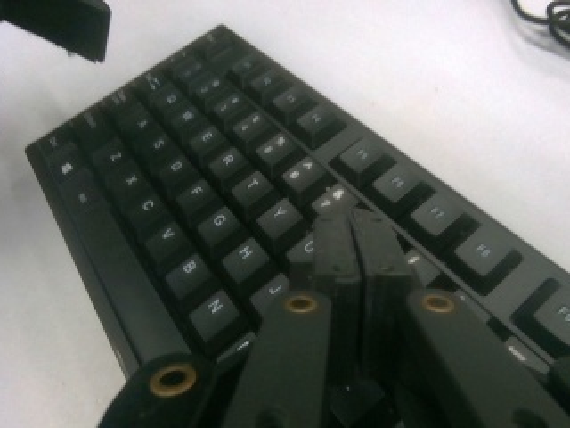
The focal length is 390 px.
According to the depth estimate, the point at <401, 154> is 6 in from the camera.
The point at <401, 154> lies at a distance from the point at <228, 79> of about 4 in.
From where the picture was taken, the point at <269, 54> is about 9 in away.
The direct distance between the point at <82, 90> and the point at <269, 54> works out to 5 in.
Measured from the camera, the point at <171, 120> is 7 in away.
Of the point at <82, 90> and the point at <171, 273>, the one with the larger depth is the point at <82, 90>.
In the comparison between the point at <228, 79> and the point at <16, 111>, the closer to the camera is the point at <228, 79>.
